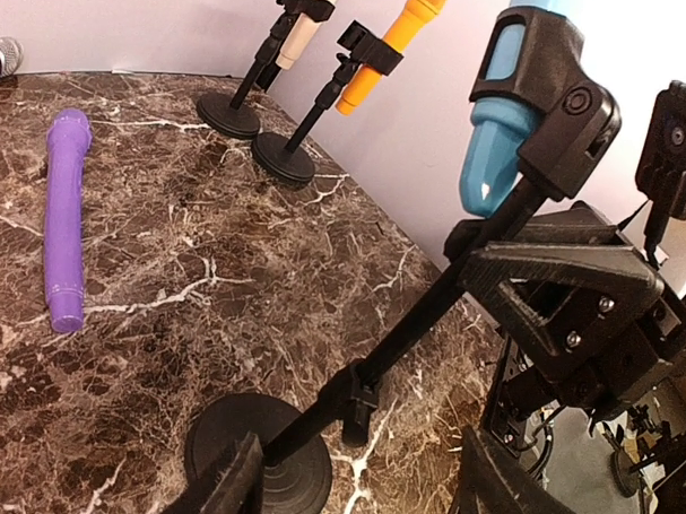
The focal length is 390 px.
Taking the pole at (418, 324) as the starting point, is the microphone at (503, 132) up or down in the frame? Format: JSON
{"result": "up"}
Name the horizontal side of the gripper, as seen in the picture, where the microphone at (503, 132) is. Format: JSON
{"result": "right"}
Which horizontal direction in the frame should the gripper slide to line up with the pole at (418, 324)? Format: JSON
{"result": "right"}
